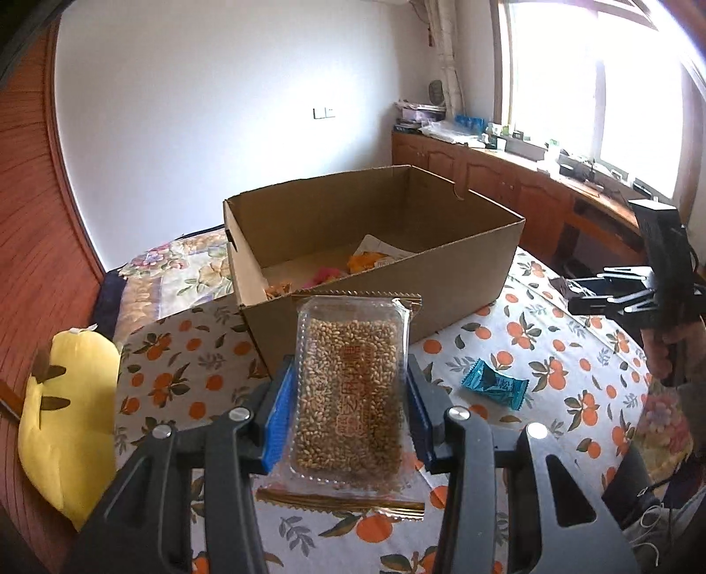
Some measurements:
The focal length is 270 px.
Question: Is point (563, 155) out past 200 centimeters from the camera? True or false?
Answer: False.

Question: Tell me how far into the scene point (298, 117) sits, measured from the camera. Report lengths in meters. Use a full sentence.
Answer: In camera coordinates, point (298, 117) has a depth of 1.619 meters.

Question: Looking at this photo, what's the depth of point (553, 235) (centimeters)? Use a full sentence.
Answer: The distance from the camera to point (553, 235) is 111.8 centimeters.

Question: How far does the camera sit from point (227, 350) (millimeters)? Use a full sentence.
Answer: From where the picture was taken, point (227, 350) is about 286 millimeters away.

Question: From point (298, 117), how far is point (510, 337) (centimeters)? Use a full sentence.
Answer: The real-world distance between point (298, 117) and point (510, 337) is approximately 194.9 centimeters.

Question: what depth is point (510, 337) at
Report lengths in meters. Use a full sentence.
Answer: The depth of point (510, 337) is 0.285 meters.

